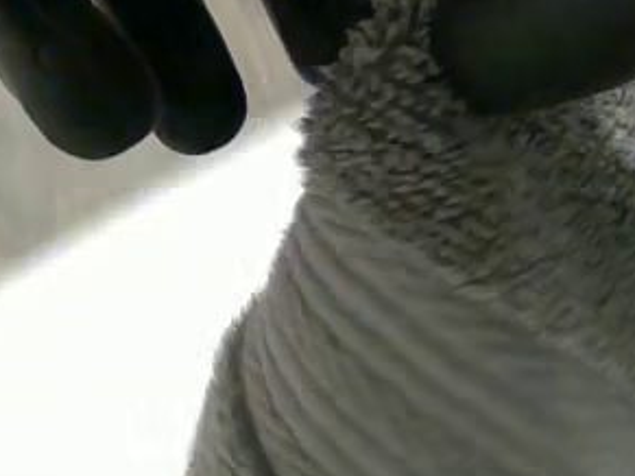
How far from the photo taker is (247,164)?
2.198 feet

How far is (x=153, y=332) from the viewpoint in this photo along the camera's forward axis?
0.55 meters

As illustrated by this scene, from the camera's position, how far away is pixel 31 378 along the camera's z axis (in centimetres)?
55.5

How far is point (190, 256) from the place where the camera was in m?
0.60

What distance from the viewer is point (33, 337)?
0.59 metres

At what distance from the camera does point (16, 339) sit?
59.7cm

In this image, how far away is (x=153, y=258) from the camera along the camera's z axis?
0.61 m

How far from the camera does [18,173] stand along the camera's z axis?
66.0 cm

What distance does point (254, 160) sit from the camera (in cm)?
67.0
